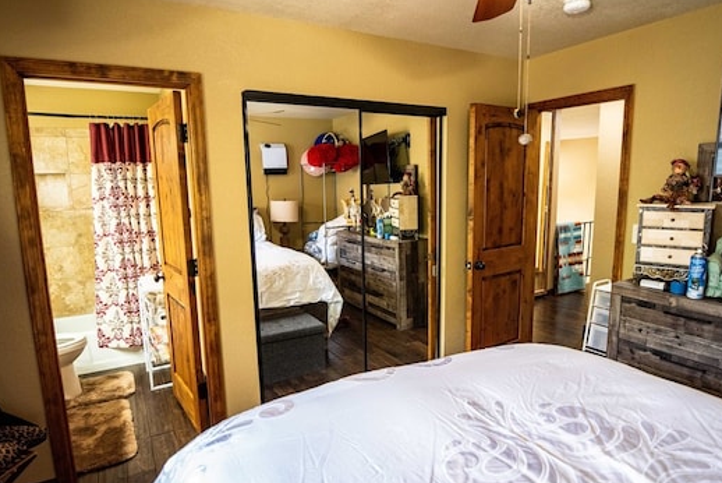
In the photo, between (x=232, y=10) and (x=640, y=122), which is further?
(x=640, y=122)

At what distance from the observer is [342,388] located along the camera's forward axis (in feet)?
4.92

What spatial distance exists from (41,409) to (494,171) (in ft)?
10.2

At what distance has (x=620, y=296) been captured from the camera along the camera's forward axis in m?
2.49

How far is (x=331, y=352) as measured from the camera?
335 centimetres

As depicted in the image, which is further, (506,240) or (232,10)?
(506,240)

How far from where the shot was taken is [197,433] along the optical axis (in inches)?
102

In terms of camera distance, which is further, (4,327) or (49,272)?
(49,272)

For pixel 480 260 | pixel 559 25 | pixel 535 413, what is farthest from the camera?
pixel 480 260

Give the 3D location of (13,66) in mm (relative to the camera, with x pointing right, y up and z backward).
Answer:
(-1546, 776, -1903)

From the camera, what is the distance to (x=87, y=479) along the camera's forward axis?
2226 millimetres

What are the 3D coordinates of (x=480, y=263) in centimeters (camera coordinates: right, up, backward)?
(89, -16, -315)

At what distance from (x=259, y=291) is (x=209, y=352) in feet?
1.55

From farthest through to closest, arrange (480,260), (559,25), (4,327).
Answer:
(480,260)
(559,25)
(4,327)

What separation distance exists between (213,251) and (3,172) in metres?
0.99

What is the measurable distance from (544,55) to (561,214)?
3.68m

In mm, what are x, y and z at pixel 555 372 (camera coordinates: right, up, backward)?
(731, -491, -1581)

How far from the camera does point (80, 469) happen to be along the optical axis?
2.29 m

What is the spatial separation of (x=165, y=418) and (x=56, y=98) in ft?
8.88

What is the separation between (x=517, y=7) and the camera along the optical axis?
92.2 inches

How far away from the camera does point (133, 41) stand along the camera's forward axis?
2.11m

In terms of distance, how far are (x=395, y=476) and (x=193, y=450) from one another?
62 centimetres

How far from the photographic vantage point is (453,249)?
3.30 m
